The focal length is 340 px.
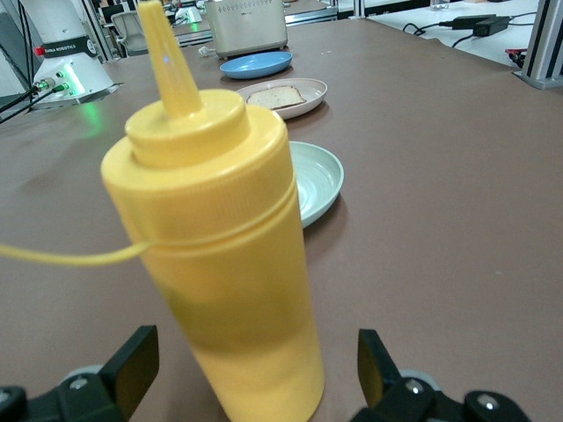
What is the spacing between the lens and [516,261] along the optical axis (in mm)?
260

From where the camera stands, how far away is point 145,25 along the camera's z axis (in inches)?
3.38

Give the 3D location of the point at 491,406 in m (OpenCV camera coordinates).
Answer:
(0.057, 0.053, 0.093)

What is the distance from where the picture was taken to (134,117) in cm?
10.9

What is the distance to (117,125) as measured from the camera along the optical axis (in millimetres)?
706

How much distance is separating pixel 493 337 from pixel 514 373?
0.93 inches

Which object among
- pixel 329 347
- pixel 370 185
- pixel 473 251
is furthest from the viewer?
pixel 370 185

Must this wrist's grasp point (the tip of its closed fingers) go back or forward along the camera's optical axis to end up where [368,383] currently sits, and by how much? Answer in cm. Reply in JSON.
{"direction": "back", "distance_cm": 3.4}

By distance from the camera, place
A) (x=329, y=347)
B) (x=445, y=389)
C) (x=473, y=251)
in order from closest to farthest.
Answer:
(x=445, y=389) < (x=329, y=347) < (x=473, y=251)

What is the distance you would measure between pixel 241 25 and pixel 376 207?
97.9 cm

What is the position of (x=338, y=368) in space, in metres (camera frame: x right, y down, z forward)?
(0.034, 0.098, 0.212)

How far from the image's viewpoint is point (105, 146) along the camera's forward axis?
2.016 feet

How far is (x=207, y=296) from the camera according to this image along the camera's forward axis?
116 mm

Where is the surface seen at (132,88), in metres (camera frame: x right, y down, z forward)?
(-0.443, -0.364, 0.991)

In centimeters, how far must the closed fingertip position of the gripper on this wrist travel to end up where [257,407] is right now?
3.7

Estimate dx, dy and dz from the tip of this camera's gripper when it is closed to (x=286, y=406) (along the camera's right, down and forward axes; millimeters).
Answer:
(12, 40, 9)

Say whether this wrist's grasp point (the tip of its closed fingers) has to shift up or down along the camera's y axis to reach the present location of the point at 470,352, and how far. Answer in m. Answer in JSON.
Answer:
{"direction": "down", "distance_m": 0.027}

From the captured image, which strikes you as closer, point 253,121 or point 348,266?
point 253,121

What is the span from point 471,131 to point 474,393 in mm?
431

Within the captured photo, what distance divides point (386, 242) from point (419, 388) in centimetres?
20.5

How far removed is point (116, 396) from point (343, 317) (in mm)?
163

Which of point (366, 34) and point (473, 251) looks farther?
point (366, 34)

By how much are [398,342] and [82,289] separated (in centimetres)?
27.2

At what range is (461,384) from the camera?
193 millimetres

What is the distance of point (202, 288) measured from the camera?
0.113 metres

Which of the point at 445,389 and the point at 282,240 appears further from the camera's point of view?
the point at 445,389

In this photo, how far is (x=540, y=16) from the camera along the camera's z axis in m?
0.527
